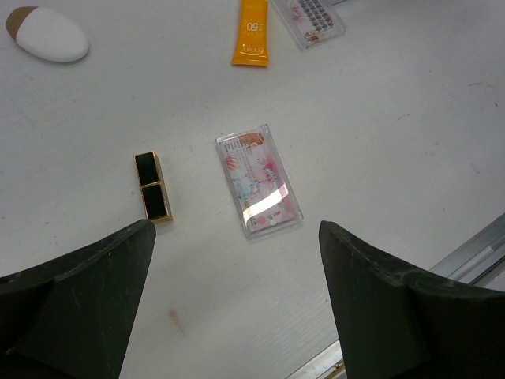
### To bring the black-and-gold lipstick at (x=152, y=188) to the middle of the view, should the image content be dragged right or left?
right

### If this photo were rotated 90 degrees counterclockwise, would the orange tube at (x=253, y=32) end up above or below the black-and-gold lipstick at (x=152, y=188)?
above

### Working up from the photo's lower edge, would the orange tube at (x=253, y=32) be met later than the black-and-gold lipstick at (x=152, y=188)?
yes

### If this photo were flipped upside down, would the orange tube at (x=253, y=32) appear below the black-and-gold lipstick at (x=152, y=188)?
yes

